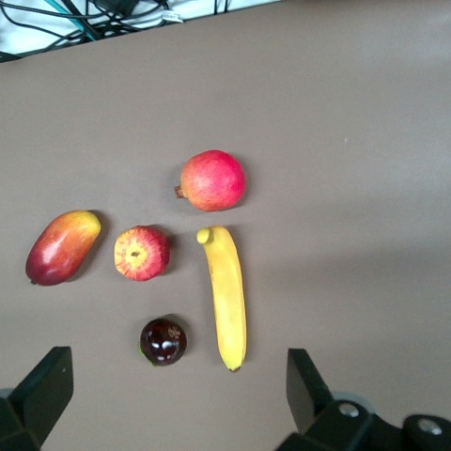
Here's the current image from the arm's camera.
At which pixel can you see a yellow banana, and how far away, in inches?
[225, 296], 17.5 inches
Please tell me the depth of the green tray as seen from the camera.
not in view
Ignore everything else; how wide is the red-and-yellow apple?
2.6 inches
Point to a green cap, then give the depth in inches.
not found
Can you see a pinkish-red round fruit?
yes
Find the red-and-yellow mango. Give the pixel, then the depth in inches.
[62, 246], 18.1 inches
